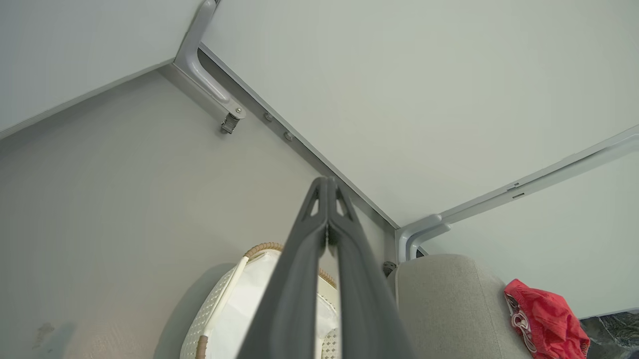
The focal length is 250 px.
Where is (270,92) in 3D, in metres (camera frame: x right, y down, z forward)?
(-0.144, -0.230, 0.708)

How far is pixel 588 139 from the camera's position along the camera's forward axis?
612 mm

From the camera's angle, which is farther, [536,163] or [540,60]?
[536,163]

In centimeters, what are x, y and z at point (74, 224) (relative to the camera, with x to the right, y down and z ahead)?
(-38.9, 8.3, 36.4)

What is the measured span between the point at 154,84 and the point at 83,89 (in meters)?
0.234

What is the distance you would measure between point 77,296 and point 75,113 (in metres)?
0.329

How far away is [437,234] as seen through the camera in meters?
0.918

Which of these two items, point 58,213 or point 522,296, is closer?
point 58,213

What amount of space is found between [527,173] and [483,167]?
131 millimetres

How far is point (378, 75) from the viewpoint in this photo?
61.9 cm

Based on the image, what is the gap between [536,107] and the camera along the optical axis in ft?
1.944

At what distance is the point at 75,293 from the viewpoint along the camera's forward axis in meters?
0.327

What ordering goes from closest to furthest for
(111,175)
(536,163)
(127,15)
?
(127,15) → (111,175) → (536,163)

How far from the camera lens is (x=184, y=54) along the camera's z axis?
1.782ft

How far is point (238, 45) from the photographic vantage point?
25.19 inches

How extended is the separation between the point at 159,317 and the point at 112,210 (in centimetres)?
19.9

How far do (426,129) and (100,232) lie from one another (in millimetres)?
758

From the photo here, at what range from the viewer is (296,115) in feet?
2.417

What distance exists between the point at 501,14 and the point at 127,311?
0.884m

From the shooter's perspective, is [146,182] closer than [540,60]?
Yes

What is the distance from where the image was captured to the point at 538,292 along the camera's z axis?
1.620 ft

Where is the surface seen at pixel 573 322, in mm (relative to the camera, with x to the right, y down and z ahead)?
(501, 299, 444)

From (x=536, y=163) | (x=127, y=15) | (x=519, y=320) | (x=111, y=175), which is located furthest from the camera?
(x=536, y=163)
